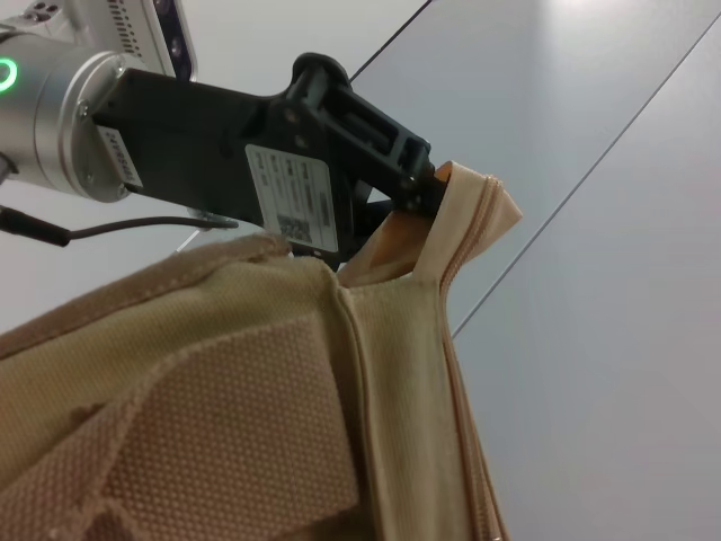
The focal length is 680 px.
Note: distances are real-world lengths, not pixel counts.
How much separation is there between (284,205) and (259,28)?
0.658 m

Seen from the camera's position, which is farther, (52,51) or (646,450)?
(646,450)

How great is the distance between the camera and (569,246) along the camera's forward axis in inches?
23.79

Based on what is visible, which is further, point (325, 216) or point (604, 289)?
point (604, 289)

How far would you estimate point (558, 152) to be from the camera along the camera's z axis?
0.673 meters

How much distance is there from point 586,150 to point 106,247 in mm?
501

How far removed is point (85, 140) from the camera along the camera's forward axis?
23.3 cm

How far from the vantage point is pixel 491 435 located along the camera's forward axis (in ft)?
1.718

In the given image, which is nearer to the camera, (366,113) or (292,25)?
(366,113)

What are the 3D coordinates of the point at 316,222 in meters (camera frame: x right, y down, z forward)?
(-0.017, -0.017, 0.227)

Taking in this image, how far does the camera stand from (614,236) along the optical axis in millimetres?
595

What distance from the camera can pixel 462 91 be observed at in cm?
77.8

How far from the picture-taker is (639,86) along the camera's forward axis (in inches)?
27.24

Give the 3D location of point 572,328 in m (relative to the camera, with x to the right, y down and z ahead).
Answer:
(0.166, 0.046, 0.554)

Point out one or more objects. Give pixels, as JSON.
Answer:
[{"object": "zipper", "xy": [460, 390]}]

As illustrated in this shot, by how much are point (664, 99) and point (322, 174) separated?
0.572 m

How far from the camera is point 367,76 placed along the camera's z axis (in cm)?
85.3

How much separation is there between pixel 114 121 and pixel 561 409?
0.400 meters
